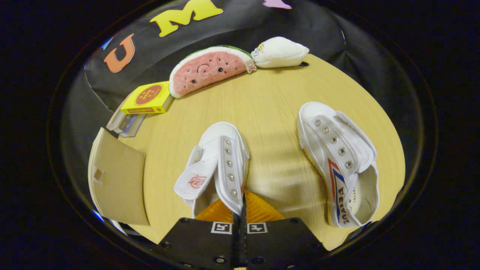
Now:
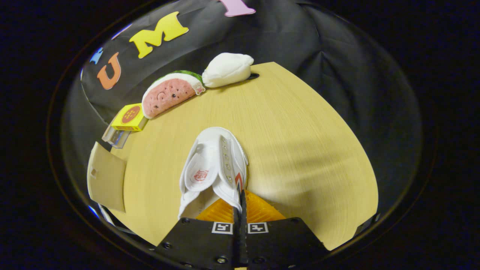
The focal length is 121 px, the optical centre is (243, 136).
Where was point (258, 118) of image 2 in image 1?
[336, 102]
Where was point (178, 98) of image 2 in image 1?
[225, 74]
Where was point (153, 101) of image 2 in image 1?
[190, 74]
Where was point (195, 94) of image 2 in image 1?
[245, 72]
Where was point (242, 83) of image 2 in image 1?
[294, 68]
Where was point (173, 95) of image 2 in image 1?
[220, 69]
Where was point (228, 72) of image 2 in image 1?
[289, 55]
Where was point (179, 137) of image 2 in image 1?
[250, 115]
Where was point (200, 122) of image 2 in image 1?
[274, 100]
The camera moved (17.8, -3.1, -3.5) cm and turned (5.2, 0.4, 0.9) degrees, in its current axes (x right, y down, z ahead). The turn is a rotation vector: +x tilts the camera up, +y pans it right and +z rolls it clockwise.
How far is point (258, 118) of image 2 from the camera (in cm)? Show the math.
Same point in image 1: (336, 102)
Lens distortion: too large to triangulate
Depth by eye ≈ 24.5 cm
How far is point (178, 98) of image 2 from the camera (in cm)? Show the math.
Same point in image 1: (225, 74)
Lens distortion: too large to triangulate
Depth by eye ≈ 38.1 cm
